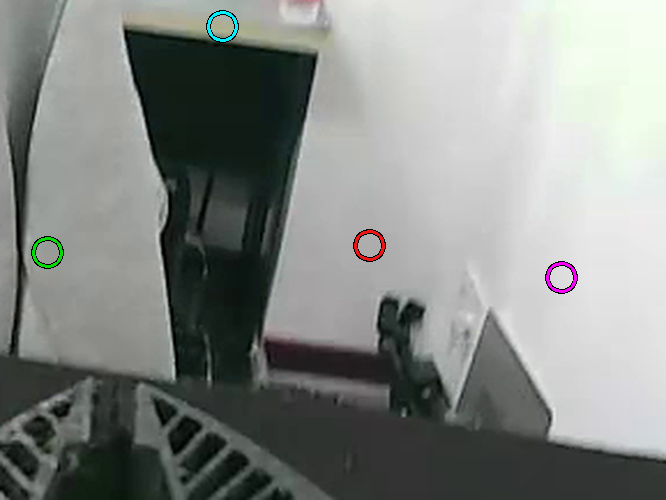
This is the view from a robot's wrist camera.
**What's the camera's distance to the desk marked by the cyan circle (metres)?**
1.60

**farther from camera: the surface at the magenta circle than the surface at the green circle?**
yes

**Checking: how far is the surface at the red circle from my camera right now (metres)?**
2.10

